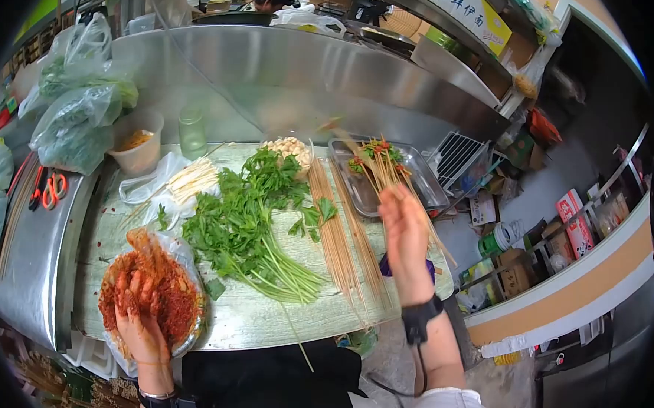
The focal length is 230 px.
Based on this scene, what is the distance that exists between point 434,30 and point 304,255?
1.32 m

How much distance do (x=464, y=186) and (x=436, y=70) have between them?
122.5cm

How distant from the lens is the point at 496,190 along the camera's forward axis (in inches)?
67.84

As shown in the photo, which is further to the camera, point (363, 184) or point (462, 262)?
point (462, 262)

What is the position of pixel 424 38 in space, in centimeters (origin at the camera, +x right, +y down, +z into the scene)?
(38.8, -65.2, 66.3)

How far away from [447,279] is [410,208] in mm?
388

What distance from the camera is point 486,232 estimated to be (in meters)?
1.94

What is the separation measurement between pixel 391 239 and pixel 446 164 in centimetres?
83.5

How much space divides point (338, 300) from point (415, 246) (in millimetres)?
215

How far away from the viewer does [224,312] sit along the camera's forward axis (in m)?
0.36

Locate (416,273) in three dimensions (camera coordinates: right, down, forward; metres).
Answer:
(0.139, 0.106, 0.324)

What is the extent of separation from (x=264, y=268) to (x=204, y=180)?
247mm

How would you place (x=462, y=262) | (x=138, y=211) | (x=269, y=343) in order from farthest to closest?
(x=462, y=262) > (x=138, y=211) > (x=269, y=343)

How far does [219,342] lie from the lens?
325 millimetres

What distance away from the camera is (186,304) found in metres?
0.33

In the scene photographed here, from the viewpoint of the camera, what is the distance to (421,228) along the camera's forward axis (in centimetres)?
33.2

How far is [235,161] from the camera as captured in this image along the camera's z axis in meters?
0.57

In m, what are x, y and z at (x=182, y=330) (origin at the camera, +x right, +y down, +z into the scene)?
(-0.253, 0.223, 0.298)

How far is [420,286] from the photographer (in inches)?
12.61

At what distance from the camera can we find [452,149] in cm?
91.7

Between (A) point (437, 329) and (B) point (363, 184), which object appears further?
(B) point (363, 184)

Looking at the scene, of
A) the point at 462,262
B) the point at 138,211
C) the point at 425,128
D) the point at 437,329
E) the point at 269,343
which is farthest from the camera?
the point at 462,262

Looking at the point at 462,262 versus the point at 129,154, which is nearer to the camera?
the point at 129,154
